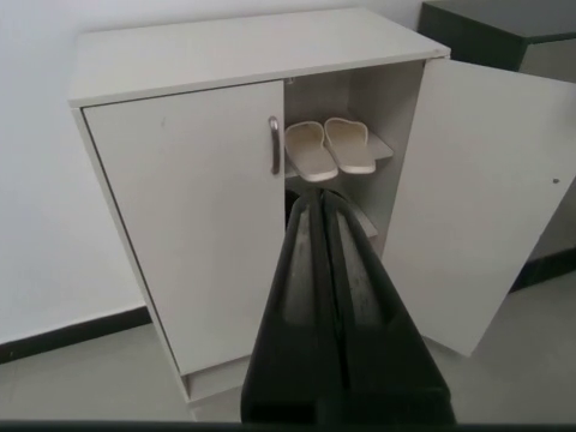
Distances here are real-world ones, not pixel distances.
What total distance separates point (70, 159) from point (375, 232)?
0.733 m

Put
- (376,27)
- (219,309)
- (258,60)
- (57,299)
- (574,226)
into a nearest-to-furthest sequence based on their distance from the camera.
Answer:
1. (258,60)
2. (376,27)
3. (219,309)
4. (57,299)
5. (574,226)

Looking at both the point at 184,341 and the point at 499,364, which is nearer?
the point at 184,341

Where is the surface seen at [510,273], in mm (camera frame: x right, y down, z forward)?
(470, 121, 814)

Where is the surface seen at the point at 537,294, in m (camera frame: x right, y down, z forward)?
(0.909, 0.287, 1.402)

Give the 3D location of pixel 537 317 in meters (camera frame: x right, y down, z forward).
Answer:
(0.866, 0.353, 1.334)

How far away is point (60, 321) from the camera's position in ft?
3.676

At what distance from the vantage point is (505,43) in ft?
2.532

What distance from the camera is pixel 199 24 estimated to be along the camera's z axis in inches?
29.33

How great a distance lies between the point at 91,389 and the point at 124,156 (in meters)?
0.835

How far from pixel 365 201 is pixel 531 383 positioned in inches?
30.64

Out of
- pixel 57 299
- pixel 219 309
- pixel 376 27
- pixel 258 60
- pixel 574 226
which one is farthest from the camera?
pixel 574 226

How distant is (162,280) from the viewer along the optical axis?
77.5 centimetres

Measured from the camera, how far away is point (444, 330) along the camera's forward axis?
101.3 centimetres

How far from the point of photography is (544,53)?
0.761 metres

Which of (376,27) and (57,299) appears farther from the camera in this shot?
(57,299)

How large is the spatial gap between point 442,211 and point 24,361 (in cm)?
122.6

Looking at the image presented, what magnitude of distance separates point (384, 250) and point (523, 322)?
710 mm

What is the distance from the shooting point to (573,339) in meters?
1.283

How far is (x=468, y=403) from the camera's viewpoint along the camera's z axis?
1.112 m

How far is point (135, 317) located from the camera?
3.962 feet

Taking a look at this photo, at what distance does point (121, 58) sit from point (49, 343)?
935mm

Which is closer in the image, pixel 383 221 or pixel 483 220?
pixel 483 220
